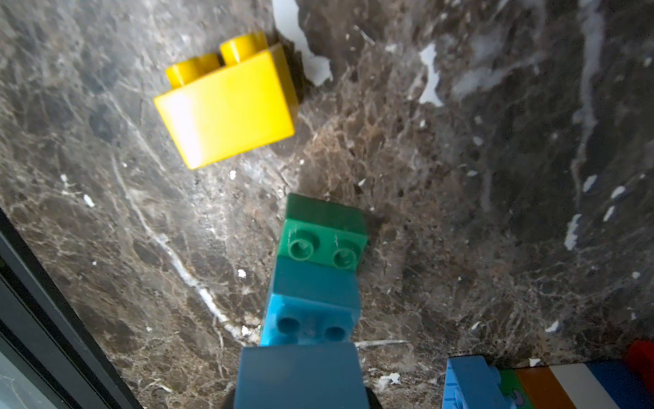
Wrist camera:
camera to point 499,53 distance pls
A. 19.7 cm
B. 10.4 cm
B
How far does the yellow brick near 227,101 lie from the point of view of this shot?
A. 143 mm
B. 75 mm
B
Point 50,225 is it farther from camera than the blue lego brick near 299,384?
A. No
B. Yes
B
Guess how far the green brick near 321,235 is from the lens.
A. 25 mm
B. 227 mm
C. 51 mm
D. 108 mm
D
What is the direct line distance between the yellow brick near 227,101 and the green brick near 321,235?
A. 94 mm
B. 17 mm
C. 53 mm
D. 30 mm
C
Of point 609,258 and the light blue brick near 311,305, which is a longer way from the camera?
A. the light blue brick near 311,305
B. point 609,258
B
